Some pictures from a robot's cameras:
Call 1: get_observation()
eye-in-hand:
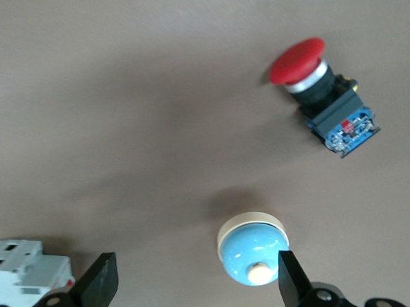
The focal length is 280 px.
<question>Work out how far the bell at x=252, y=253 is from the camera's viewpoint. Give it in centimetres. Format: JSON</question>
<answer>{"result_cm": 21.7}</answer>
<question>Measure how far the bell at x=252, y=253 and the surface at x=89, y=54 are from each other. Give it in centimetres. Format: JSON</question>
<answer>{"result_cm": 18.9}</answer>
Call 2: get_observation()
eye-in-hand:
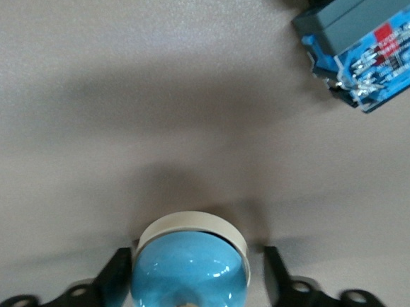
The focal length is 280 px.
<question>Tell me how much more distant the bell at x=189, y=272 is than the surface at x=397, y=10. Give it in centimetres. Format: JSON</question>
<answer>{"result_cm": 3.8}</answer>
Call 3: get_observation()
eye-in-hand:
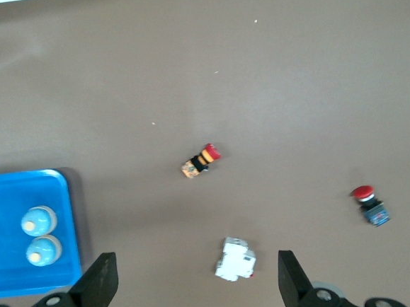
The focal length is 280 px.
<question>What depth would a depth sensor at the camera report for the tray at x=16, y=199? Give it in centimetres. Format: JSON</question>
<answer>{"result_cm": 60.8}</answer>
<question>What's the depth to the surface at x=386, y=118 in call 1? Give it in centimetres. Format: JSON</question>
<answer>{"result_cm": 20.4}</answer>
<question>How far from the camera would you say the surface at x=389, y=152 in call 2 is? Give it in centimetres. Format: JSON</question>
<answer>{"result_cm": 12.5}</answer>
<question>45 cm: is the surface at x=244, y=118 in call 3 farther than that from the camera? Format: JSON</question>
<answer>{"result": true}</answer>
